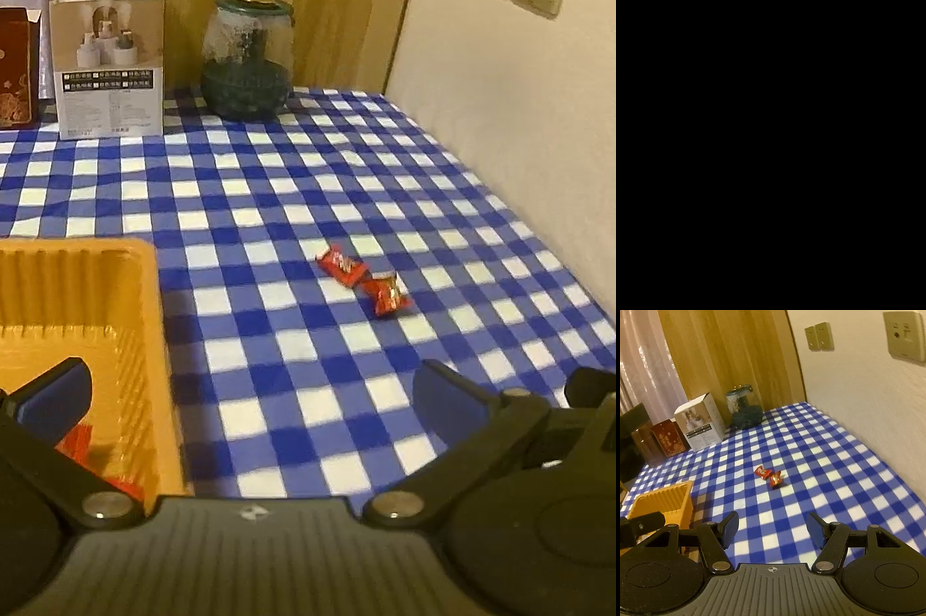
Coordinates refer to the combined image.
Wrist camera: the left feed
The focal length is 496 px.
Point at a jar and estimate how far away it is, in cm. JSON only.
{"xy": [246, 55], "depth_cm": 59.7}
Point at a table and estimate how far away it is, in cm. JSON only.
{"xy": [266, 194], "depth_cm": 53.5}
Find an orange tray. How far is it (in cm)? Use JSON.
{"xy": [147, 326], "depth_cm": 29.4}
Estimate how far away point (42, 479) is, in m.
0.06
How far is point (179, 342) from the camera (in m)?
0.36
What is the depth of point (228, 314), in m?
0.39
